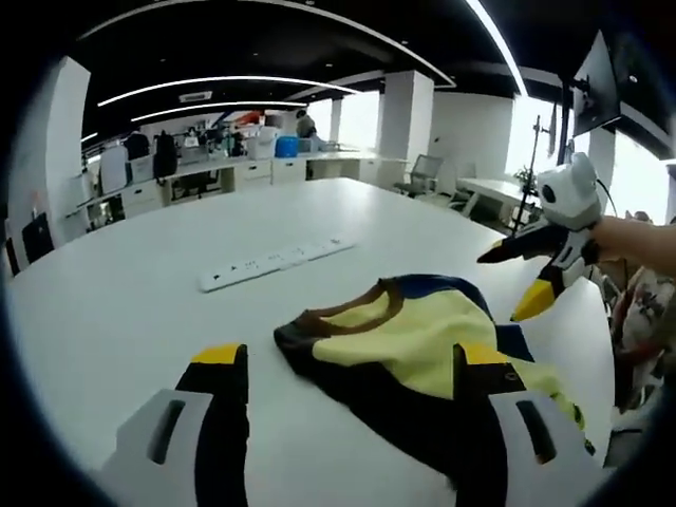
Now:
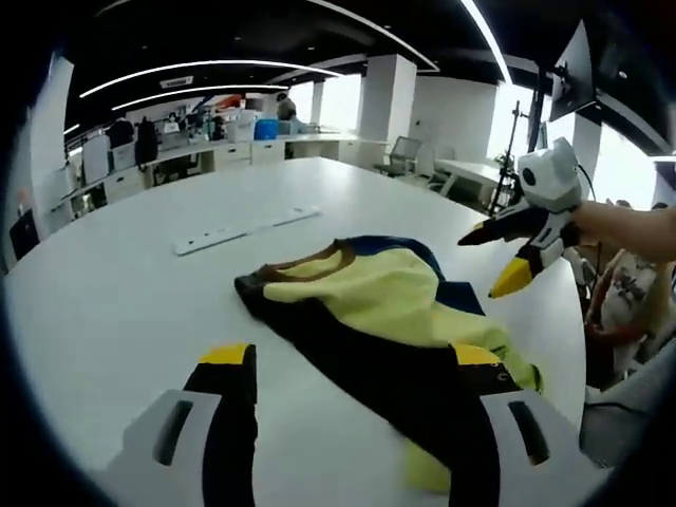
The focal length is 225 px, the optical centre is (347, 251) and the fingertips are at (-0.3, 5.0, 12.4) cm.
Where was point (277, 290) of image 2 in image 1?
[329, 351]
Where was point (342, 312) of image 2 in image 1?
[405, 375]
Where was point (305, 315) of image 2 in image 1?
[364, 378]
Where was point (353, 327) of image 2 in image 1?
[416, 390]
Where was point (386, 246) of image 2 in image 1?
[435, 287]
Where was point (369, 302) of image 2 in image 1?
[433, 363]
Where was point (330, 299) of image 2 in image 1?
[393, 363]
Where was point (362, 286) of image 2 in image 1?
[427, 345]
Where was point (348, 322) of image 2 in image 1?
[411, 385]
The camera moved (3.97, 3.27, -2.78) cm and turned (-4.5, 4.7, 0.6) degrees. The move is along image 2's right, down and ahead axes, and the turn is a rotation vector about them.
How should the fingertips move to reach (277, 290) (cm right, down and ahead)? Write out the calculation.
Match in image 1: (329, 351)
Lens distortion: too large to triangulate
Depth by eye ≈ 20.9 cm
Right of the camera ≈ -6.9 cm
Down from the camera ≈ 3.9 cm
From the fingertips = (right, down, depth) − fingertips = (-6.9, 3.9, 20.9) − (-0.3, 5.0, 12.4) = (-6.6, -1.1, 8.5) cm
Would the fingertips close on that exact spot? no
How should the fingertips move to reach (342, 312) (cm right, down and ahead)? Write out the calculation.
Match in image 1: (405, 375)
Lens distortion: too large to triangulate
Depth by eye ≈ 19.8 cm
Right of the camera = (x − centre x) × depth ÷ focal length = (342 − 347) × 19.8 ÷ 225 = -0.4 cm
Down from the camera = (y − centre y) × depth ÷ focal length = (312 − 251) × 19.8 ÷ 225 = 5.4 cm
From the fingertips = (right, down, depth) − fingertips = (-0.4, 5.4, 19.8) − (-0.3, 5.0, 12.4) = (-0.1, 0.4, 7.4) cm
Would the fingertips close on that exact spot? no
